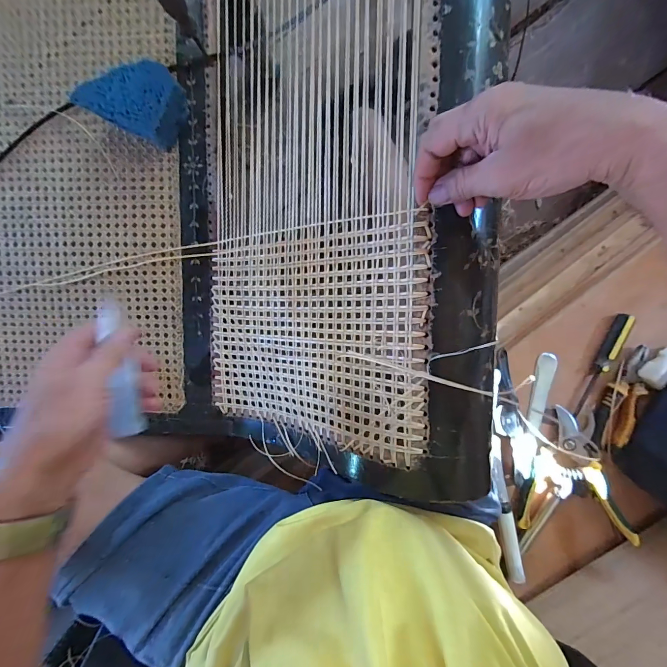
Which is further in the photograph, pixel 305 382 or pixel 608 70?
pixel 608 70

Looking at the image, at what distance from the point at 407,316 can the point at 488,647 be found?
0.254 metres

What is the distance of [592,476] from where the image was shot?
1.504ft

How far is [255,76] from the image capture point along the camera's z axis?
423 millimetres

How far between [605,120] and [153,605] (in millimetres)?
578

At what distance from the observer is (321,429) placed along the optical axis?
1.321 feet

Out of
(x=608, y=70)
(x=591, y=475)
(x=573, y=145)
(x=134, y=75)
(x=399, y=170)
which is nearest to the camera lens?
(x=573, y=145)

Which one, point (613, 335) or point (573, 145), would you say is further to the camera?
point (613, 335)

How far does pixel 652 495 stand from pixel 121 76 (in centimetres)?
86.4

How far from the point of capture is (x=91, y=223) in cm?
47.0

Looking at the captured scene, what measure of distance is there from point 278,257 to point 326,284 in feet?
0.263

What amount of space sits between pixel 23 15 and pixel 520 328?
826 mm

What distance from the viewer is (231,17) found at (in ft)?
1.419

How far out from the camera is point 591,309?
486 millimetres

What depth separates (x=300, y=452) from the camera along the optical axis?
42.8 cm

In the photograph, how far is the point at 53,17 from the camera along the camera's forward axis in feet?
1.482

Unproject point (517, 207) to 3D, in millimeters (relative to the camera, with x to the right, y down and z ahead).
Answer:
(423, -291, 778)

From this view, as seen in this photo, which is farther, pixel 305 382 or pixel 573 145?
pixel 305 382

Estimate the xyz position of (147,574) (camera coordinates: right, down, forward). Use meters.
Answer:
(-0.209, 0.270, 0.379)

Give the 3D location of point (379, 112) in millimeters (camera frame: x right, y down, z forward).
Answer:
(45, -215, 329)

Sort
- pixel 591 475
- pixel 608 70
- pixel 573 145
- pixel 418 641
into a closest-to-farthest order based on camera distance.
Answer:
pixel 573 145, pixel 418 641, pixel 591 475, pixel 608 70

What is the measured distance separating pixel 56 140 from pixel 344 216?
0.426 meters

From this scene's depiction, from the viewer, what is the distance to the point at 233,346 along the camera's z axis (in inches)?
18.35
